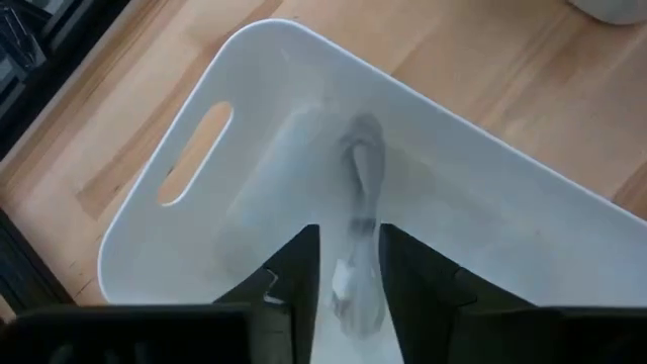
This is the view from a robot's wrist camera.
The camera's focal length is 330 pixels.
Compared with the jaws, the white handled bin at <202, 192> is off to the left.
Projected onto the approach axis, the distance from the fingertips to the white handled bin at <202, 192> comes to 68 millimetres.
